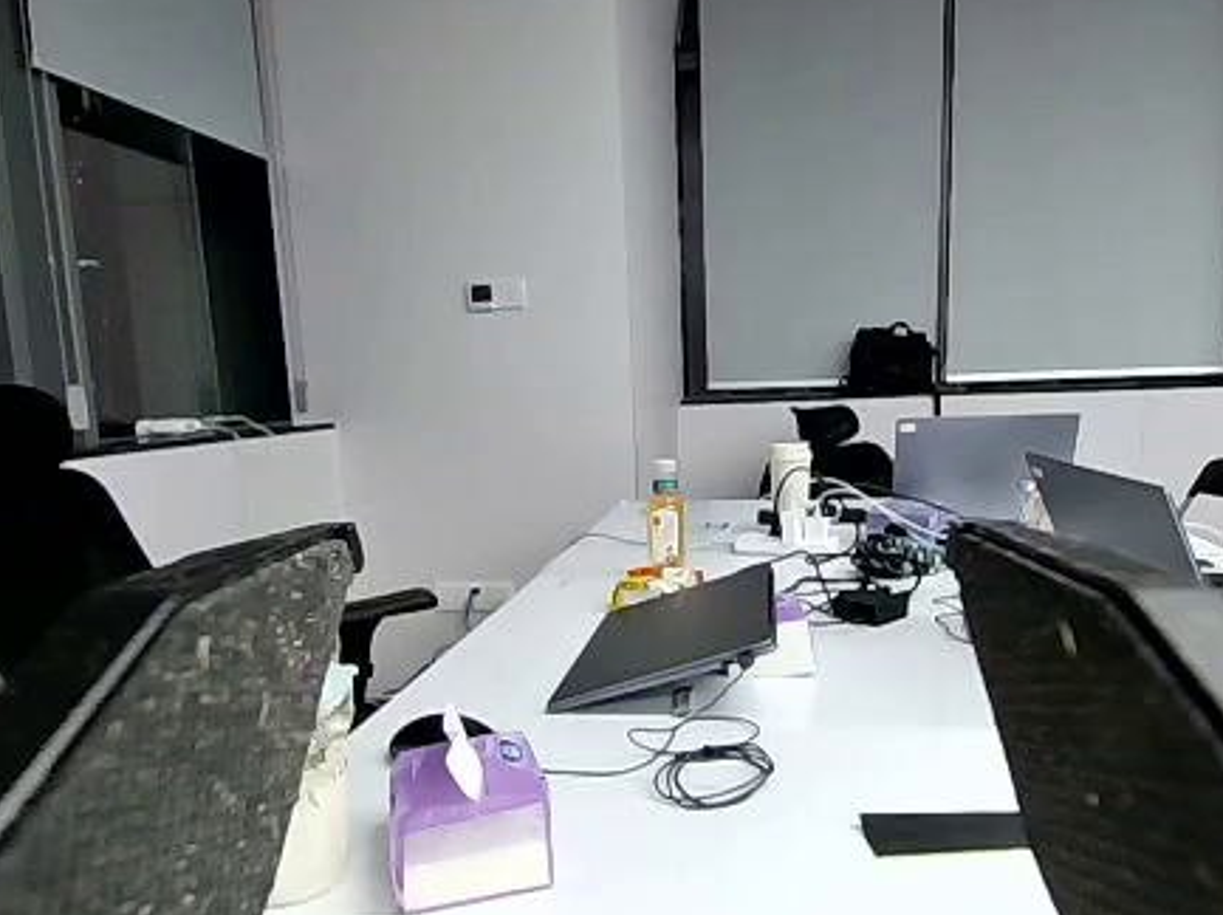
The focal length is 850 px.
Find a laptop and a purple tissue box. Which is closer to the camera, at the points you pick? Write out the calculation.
Laptop: at (961, 467), depth ≈ 154.4 cm
Purple tissue box: at (461, 848), depth ≈ 53.6 cm
Compare the depths: 53.6 < 154.4
Closer: purple tissue box
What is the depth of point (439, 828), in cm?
53.4
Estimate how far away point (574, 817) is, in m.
0.639
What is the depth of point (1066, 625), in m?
0.073
